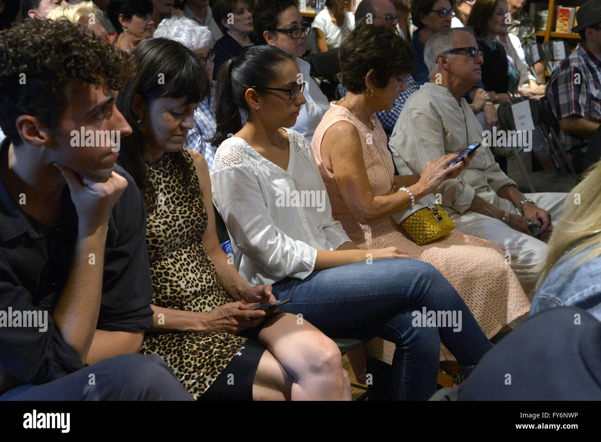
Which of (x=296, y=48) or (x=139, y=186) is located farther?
(x=296, y=48)

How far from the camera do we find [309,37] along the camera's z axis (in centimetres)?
468

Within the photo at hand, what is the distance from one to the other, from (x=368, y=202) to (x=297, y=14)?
4.59 feet

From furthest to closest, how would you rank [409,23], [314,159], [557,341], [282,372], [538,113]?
[409,23] → [538,113] → [314,159] → [282,372] → [557,341]

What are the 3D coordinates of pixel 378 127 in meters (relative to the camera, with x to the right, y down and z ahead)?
(0.32, -0.39, 2.49)

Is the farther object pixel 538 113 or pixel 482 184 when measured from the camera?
pixel 538 113

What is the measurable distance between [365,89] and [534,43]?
409cm

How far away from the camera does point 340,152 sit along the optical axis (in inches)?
85.7

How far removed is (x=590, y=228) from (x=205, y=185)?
1087 mm

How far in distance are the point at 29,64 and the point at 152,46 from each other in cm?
59

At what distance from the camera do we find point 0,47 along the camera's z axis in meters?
1.08

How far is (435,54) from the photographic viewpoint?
115 inches

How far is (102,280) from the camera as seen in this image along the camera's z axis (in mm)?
1284

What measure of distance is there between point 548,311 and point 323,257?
1.20m

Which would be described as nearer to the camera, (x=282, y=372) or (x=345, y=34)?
(x=282, y=372)

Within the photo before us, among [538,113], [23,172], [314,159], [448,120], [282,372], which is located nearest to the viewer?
[23,172]

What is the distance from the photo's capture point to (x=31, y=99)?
1.10 metres

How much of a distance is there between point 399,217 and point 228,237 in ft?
2.32

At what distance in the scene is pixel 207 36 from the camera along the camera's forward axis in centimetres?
261

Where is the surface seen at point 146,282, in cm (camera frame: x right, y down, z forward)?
(-35, 14, 136)

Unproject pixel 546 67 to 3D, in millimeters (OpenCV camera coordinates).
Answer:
(2352, -1472, 5781)

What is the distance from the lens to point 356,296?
5.68ft

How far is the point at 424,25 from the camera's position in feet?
13.0
